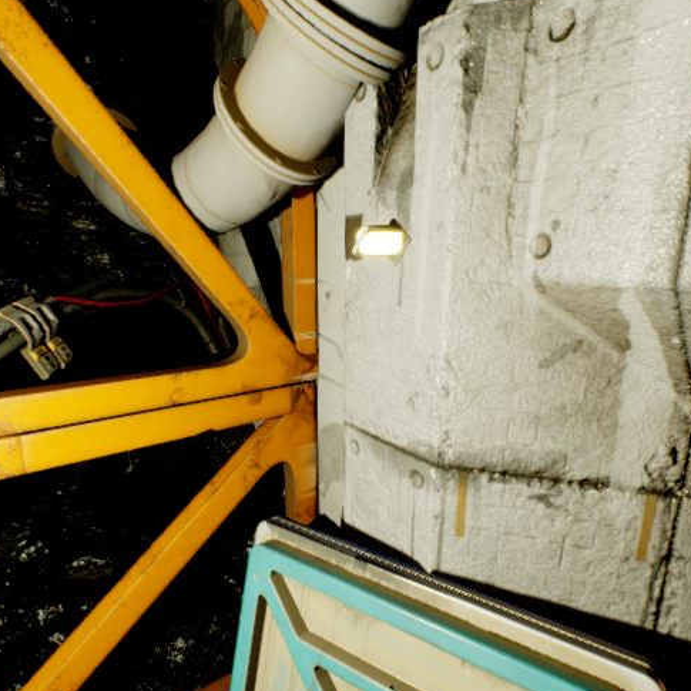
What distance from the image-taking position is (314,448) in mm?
3266

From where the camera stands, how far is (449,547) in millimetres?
1834

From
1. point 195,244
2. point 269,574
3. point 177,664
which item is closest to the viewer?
point 269,574

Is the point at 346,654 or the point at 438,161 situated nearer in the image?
the point at 438,161

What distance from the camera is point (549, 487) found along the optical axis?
169 centimetres

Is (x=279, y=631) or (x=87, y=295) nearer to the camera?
(x=279, y=631)

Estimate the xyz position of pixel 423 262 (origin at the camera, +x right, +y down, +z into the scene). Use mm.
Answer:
(296, -308, 1735)

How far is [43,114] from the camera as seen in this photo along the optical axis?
3.53 meters

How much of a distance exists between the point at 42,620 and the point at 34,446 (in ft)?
6.23

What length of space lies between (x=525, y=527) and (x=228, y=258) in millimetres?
3360

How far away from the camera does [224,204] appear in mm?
2399

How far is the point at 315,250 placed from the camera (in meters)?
3.03

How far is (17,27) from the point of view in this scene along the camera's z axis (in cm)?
199

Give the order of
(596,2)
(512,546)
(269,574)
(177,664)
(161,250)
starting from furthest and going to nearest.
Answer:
(161,250), (177,664), (269,574), (512,546), (596,2)

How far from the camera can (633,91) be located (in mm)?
1256

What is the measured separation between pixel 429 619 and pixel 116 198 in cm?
303

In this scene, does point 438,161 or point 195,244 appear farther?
point 195,244

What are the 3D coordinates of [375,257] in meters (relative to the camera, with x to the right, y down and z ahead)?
(0.13, -0.37, 1.95)

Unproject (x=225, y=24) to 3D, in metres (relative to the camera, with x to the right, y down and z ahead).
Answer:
(-0.94, -2.50, 3.71)

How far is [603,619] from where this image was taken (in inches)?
67.5

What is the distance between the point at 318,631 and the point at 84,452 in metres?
1.49

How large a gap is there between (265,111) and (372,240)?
2.52 feet

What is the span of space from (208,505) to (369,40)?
2.56m
